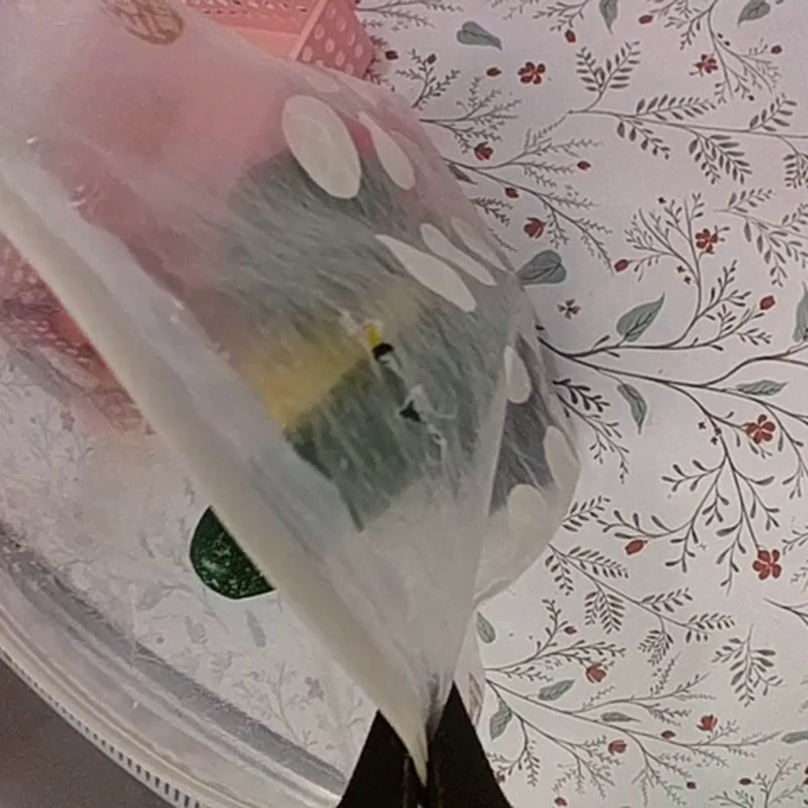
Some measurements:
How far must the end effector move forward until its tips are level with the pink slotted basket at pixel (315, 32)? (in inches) 10 inches
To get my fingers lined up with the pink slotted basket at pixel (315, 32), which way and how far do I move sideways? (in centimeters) Left by 5 centimeters
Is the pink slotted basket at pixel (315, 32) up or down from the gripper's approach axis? Up
